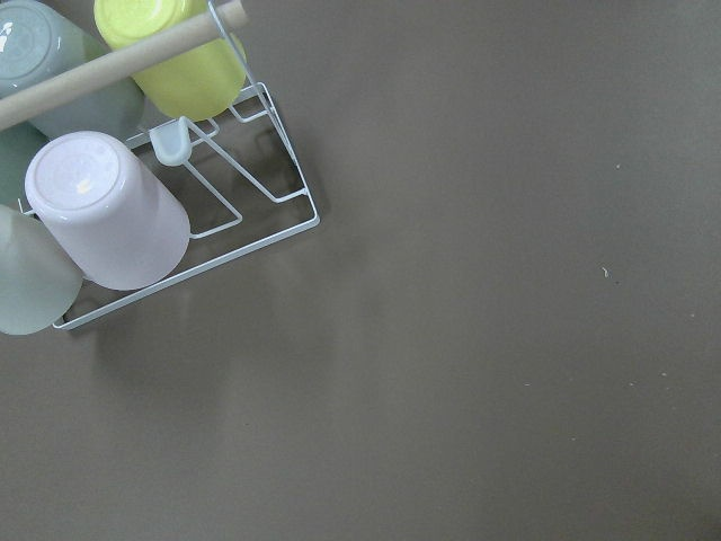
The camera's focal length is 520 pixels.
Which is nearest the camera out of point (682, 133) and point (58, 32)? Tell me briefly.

Out of point (682, 133) and point (58, 32), closest to the camera is point (58, 32).

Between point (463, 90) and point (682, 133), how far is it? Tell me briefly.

Point (682, 133) and point (463, 90) sit about 176 millimeters from each other.

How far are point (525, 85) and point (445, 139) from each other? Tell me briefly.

Measured in 3D, the distance from point (525, 85) to point (445, 139) is 81 millimeters.

